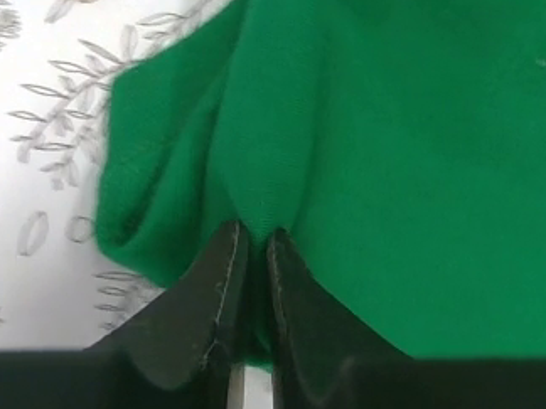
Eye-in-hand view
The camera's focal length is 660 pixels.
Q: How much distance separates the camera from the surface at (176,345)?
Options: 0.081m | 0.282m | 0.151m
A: 0.081m
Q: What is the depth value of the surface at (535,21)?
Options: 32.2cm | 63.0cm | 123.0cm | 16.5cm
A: 16.5cm
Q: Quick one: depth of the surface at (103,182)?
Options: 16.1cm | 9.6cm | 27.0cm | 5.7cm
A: 16.1cm
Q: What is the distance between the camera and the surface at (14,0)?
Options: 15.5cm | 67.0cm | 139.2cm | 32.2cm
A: 15.5cm
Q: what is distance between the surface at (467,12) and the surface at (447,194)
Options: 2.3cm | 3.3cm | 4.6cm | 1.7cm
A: 4.6cm
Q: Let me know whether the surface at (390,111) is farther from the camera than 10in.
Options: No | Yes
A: No
